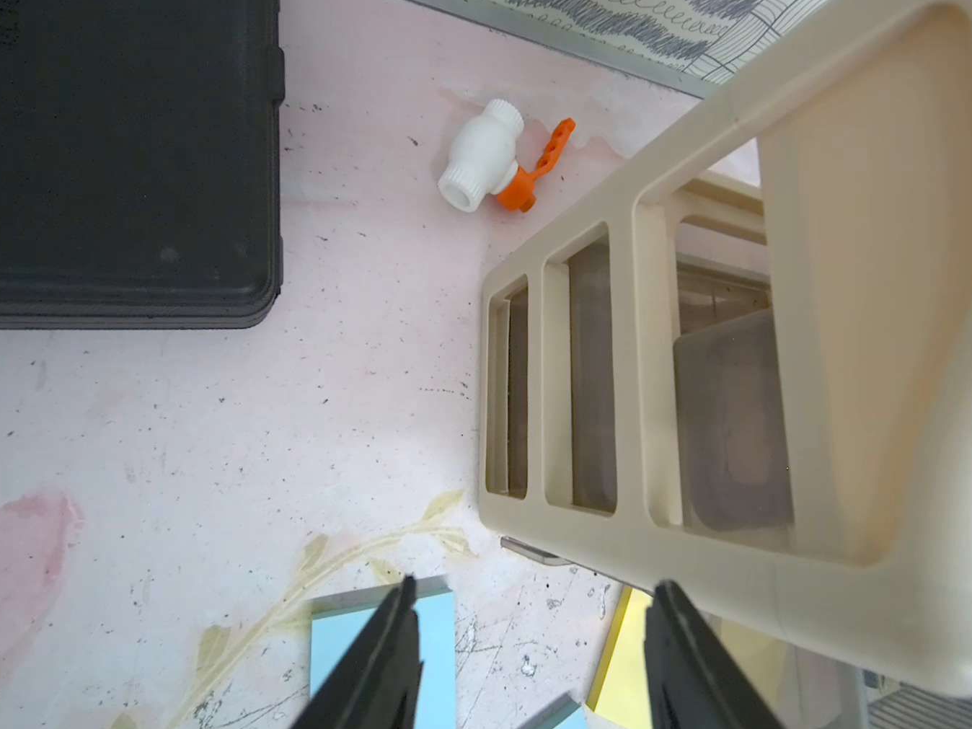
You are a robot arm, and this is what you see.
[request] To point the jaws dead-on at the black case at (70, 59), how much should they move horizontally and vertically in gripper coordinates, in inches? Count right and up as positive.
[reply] [-7.5, 3.7]
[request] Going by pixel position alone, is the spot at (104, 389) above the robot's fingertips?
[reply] yes
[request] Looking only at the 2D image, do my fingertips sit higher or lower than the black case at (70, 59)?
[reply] lower
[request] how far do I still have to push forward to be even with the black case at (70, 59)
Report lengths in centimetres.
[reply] 16.3
